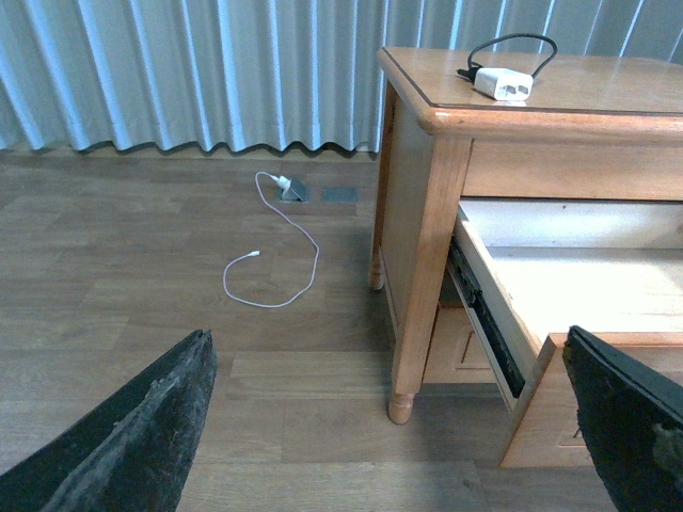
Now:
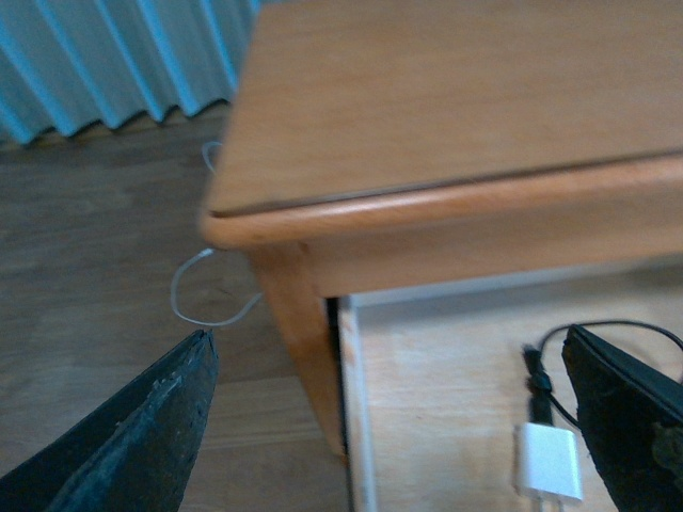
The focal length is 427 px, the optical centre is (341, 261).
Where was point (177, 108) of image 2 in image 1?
[225, 145]
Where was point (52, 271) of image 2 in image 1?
[105, 251]
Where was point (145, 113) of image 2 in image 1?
[196, 144]
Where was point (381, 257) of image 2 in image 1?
[514, 164]
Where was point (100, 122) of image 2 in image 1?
[155, 144]
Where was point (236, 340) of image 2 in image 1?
[285, 321]
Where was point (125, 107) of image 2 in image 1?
[179, 136]
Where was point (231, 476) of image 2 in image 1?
[285, 421]
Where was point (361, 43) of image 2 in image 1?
hidden
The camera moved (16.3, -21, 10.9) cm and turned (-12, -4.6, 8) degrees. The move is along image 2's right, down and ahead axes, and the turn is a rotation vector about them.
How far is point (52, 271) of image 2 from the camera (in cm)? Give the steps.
Same point in image 1: (105, 251)
Lens distortion: small
With the camera's turn undone = (105, 251) rotated by (12, 4.6, -8) degrees = (139, 193)
Shift in x = 139 - 52 = 87 px
Pixels from centre = 139 - 341 = -202 px
Depth = (focal length * move right - pixels from centre * move ahead) / shift = (427 * 16.3 - (-202) * 10.9) / 87 = (6960.1 - (-2201.8)) / 87 = 9161.9 / 87 = 105.3 cm
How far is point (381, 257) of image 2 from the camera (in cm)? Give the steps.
Same point in image 1: (514, 164)
Lens distortion: small
With the camera's turn undone = (514, 164) rotated by (12, 4.6, -8) degrees = (548, 29)
Shift in y = 29 - 257 = -228 px
Pixels from centre = 29 - 261 = -232 px
Depth = (focal length * move down - pixels from centre * move ahead) / shift = (427 * (-21) - (-232) * 10.9) / (-228) = (-8967 - (-2528.8)) / (-228) = -6438.2 / (-228) = 28.2 cm
